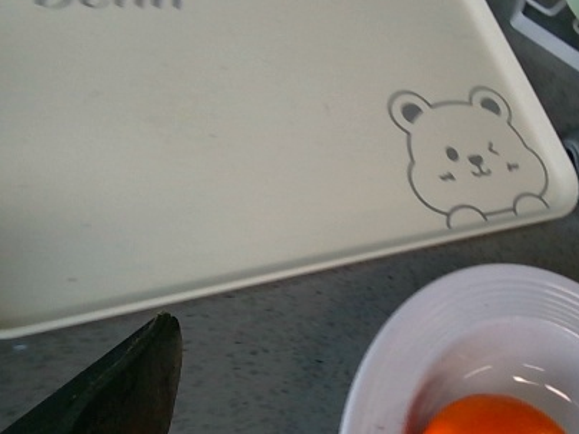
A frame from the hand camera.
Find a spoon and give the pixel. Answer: spoon not found
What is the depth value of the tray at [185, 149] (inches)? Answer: about 12.4 inches
